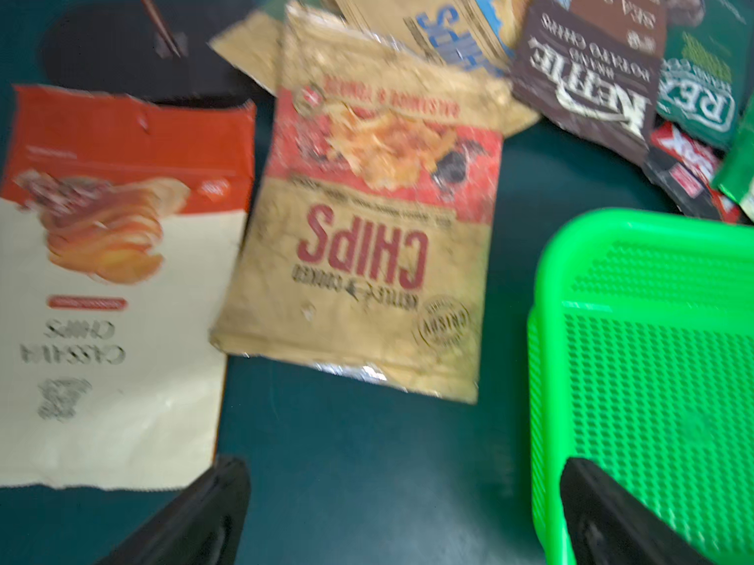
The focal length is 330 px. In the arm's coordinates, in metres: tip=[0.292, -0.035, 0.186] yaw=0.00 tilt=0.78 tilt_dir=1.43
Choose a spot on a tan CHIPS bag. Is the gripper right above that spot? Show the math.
Tan CHIPS bag: pixel (356, 296)
Where the gripper would land: (375, 429)
Error right in the picture ≈ -0.019 m
Error up in the picture ≈ 0.097 m
Picture right, in the arm's axes = (cos(yaw), sin(yaw)) = (cos(0.00), sin(0.00)) = (1.000, 0.000)
Picture up, in the arm's axes = (-sin(yaw), cos(yaw)) = (0.000, 1.000)
Move = error right * picture right + error up * picture up = -0.019 * (1.000, 0.000) + 0.097 * (0.000, 1.000) = (-0.019, 0.097) m
Goal = tip + move = (0.292, -0.035) + (-0.019, 0.097) = (0.273, 0.062) m
Distance to move = sqrt((-0.019)^2 + 0.097^2) = 0.099 m
Lined up (within 0.02 m)? 0.099 >= 0.02, so no
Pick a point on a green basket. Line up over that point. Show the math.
Green basket: pixel (710, 333)
Where the gripper would land: (375, 429)
Error right in the picture ≈ 0.300 m
Error up in the picture ≈ 0.075 m
Picture right, in the arm's axes = (cos(yaw), sin(yaw)) = (cos(0.00), sin(0.00)) = (1.000, 0.000)
Picture up, in the arm's axes = (-sin(yaw), cos(yaw)) = (0.000, 1.000)
Move = error right * picture right + error up * picture up = 0.300 * (1.000, 0.000) + 0.075 * (0.000, 1.000) = (0.300, 0.075) m
Goal = tip + move = (0.292, -0.035) + (0.300, 0.075) = (0.592, 0.040) m
Distance to move = sqrt(0.300^2 + 0.075^2) = 0.309 m
Lined up before moving (within 0.02 m)? 0.309 >= 0.02, so no
